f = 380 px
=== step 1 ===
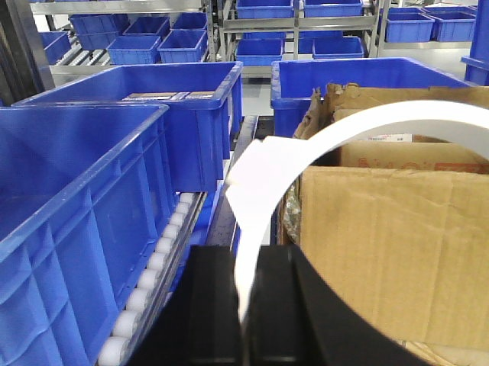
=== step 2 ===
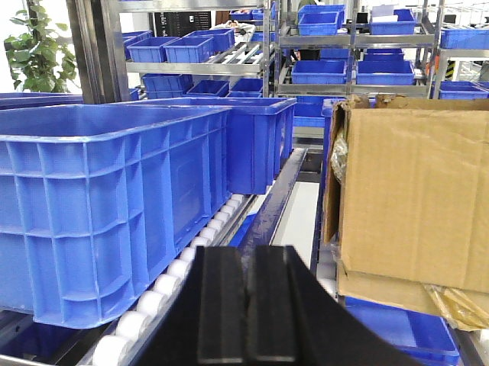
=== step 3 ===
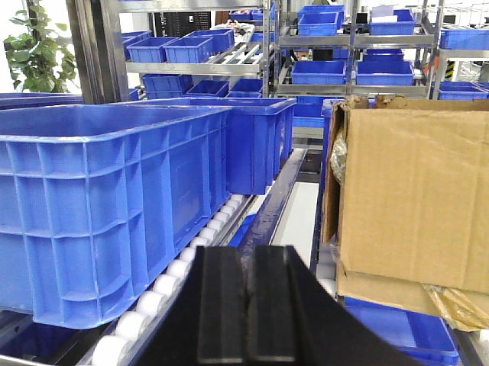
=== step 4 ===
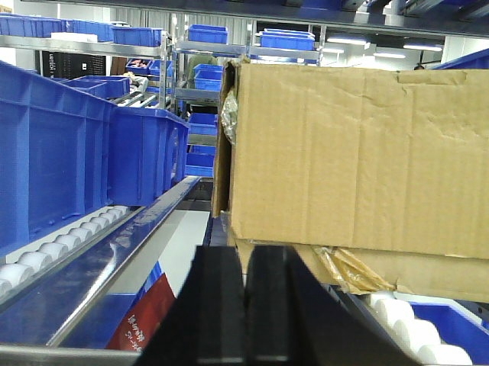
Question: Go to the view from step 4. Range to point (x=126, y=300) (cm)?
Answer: 30.6 centimeters.

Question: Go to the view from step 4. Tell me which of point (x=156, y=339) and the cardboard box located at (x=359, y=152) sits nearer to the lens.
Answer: Point (x=156, y=339).

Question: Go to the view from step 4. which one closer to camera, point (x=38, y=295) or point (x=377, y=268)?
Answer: Point (x=38, y=295).

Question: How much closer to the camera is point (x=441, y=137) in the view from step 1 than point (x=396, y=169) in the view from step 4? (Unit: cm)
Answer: 18.7 centimeters.

